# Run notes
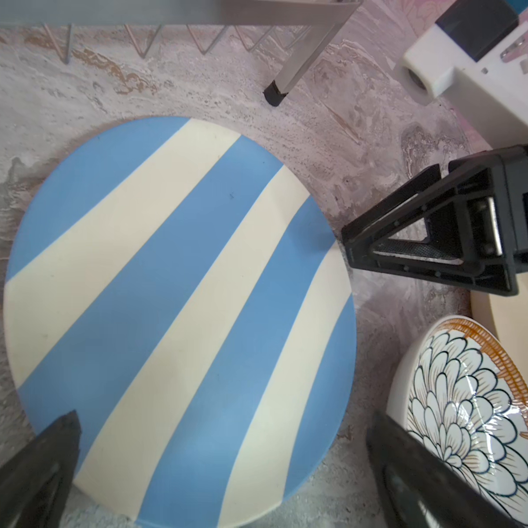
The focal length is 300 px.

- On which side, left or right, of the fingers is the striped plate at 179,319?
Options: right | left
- left
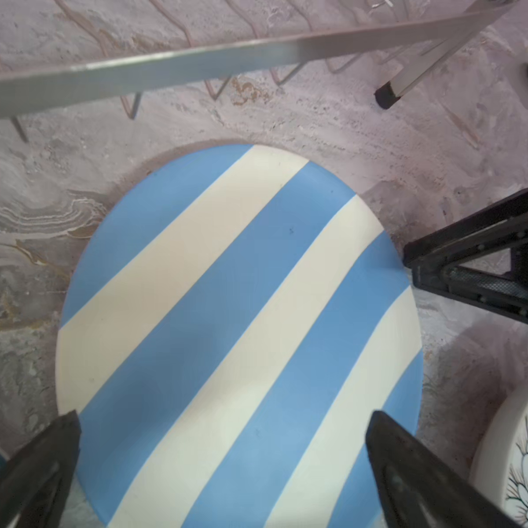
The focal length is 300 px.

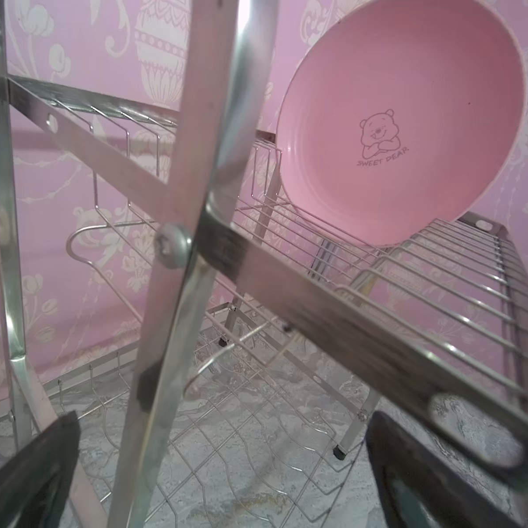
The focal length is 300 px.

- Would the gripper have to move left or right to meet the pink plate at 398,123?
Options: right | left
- right
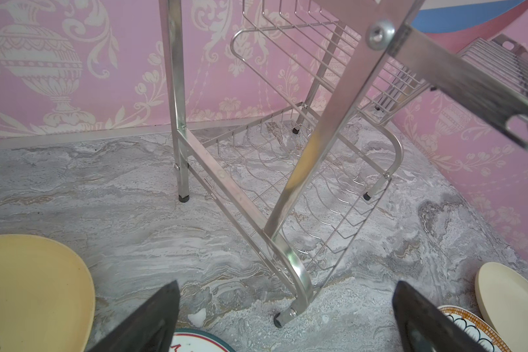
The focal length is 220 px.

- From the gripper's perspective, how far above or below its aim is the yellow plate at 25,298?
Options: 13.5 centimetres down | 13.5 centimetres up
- 13.5 centimetres down
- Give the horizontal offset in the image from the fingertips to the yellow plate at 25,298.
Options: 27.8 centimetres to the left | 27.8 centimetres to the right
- 27.8 centimetres to the left
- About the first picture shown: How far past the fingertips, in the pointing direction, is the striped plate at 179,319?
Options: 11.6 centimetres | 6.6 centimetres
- 6.6 centimetres
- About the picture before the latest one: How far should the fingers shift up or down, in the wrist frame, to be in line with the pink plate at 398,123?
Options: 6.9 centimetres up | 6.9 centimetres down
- 6.9 centimetres up
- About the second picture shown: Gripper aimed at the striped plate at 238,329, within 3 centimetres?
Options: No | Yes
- Yes
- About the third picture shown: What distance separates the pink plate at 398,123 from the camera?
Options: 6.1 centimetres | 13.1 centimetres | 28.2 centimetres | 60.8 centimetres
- 28.2 centimetres
